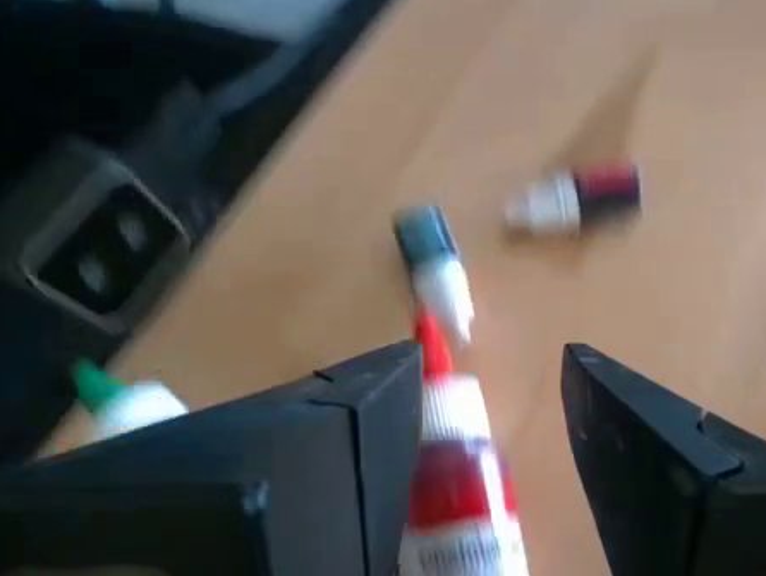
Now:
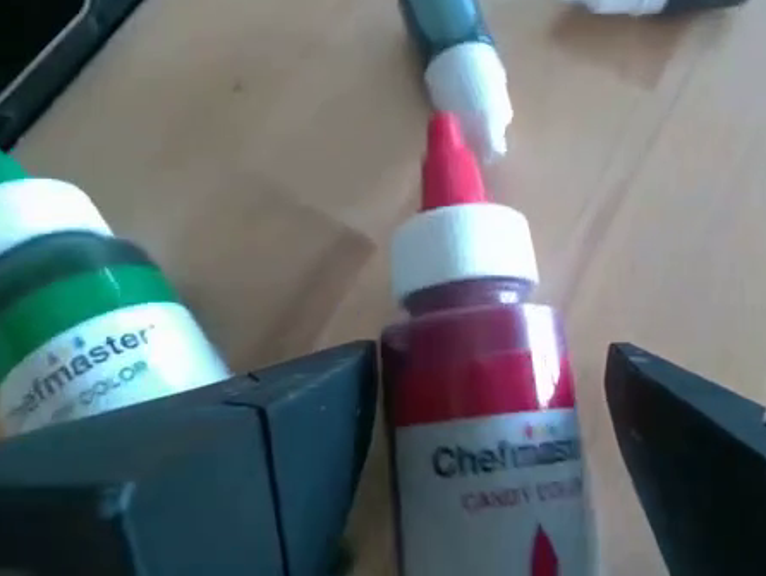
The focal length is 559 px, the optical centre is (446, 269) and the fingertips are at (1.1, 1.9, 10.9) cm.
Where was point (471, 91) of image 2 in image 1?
[443, 295]
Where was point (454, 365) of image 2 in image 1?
[435, 494]
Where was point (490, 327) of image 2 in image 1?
[460, 470]
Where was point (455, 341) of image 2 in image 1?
[440, 479]
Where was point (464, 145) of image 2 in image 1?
[440, 338]
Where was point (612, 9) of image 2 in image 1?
[541, 232]
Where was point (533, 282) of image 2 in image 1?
[486, 438]
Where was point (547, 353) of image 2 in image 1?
[496, 484]
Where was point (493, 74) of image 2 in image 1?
[458, 283]
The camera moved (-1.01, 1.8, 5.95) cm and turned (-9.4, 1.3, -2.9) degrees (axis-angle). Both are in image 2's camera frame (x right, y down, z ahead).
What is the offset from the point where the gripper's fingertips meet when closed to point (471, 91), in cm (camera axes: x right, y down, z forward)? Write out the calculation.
In image 1: (443, 295)
Lens distortion: small
With the camera's turn undone = (443, 295) rotated by (9.4, -1.3, 2.9) degrees = (431, 202)
Disparity in y = 202 − 91 = 111 px
Pixels from centre = 202 − 269 = -67 px
Depth = (focal length × move down − pixels from centre × move ahead) / disparity = (559 × 1.8 − (-67) × 5.95) / 111 = (1006.2 − (-398.65)) / 111 = 1404.85 / 111 = 12.7 cm
Right of the camera = (x − centre x) × depth / focal length = (471 − 446) × 12.7 / 559 = 0.6 cm
Down from the camera = (y − centre y) × depth / focal length = (91 − 269) × 12.7 / 559 = -4.0 cm
Offset = (right, down, depth) − fingertips = (0.6, -4.0, 12.7) − (1.1, 1.9, 10.9) = (-0.5, -5.9, 1.8) cm
Between the fingers? no
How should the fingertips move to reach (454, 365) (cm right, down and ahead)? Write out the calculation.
In image 1: (435, 494)
Lens distortion: small
With the camera's turn undone = (435, 494) rotated by (9.4, -1.3, 2.9) degrees = (415, 392)
Disparity in x = 415 − 454 = -39 px
Pixels from centre = 415 − 446 = -31 px
Depth = (focal length × move right − pixels from centre × move ahead) / disparity = (559 × (-1.01) − (-31) × 5.95) / (-39) = (-564.59 − (-184.45)) / (-39) = -380.14 / (-39) = 9.7 cm
Right of the camera = (x − centre x) × depth / focal length = (454 − 446) × 9.7 / 559 = 0.1 cm
Down from the camera = (y − centre y) × depth / focal length = (365 − 269) × 9.7 / 559 = 1.7 cm
Offset = (right, down, depth) − fingertips = (0.1, 1.7, 9.7) − (1.1, 1.9, 10.9) = (-1.0, -0.2, -1.2) cm
Between the fingers? yes
